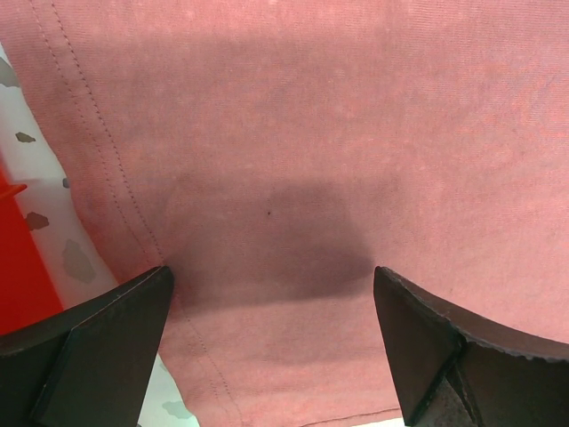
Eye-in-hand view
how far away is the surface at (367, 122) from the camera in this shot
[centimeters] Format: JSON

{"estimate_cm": 13.3}

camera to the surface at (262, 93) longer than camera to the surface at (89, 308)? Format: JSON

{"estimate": true}

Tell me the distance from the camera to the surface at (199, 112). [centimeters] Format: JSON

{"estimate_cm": 12.6}

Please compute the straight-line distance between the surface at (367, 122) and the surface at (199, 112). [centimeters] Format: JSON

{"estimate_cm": 6.3}

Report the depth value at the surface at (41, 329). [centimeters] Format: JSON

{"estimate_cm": 8.1}

